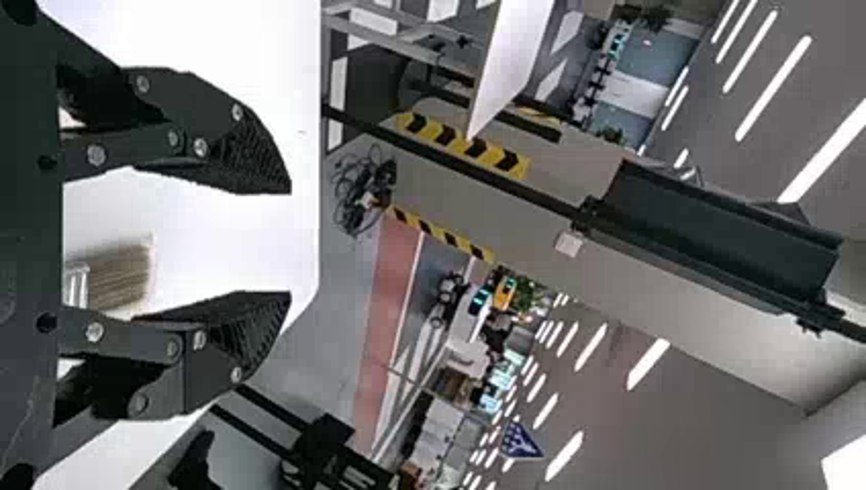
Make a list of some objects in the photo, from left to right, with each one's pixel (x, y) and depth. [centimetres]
- white board: [266, 54], 40.9 cm
- black cable bundle: [362, 186], 248.4 cm
- black metal beam: [454, 76], 272.3 cm
- black metal beam: [460, 101], 235.1 cm
- white board: [513, 47], 119.8 cm
- green plant: [591, 41], 1058.1 cm

